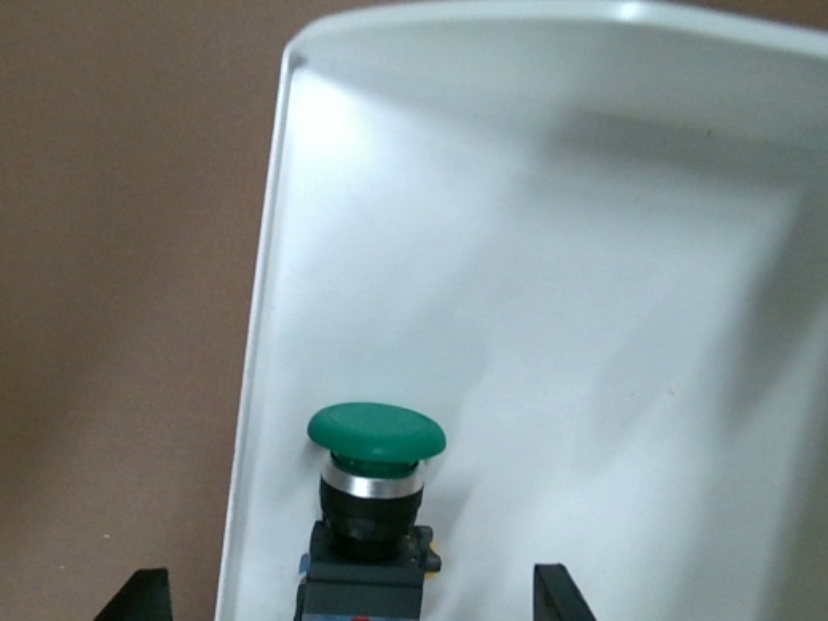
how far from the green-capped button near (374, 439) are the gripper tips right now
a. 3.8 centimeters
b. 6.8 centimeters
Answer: a
